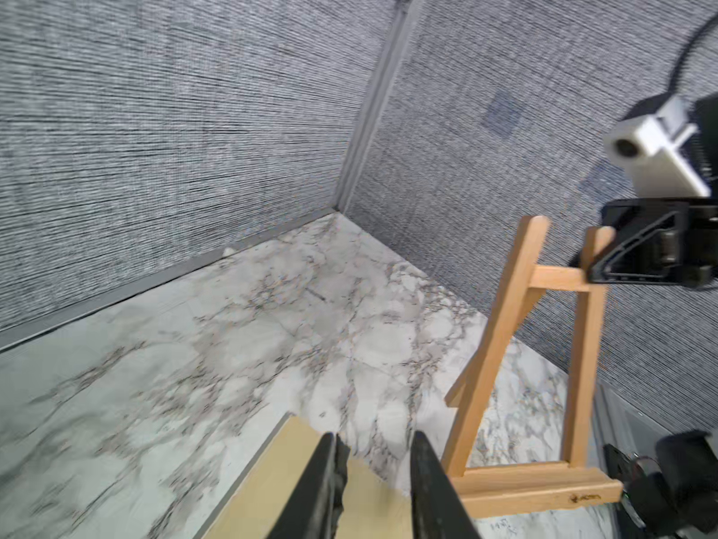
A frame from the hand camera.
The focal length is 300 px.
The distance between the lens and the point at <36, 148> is 0.283m.
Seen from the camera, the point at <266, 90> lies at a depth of 0.452m.
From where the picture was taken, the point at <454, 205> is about 0.698m away.
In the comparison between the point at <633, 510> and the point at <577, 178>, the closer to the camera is the point at <633, 510>.
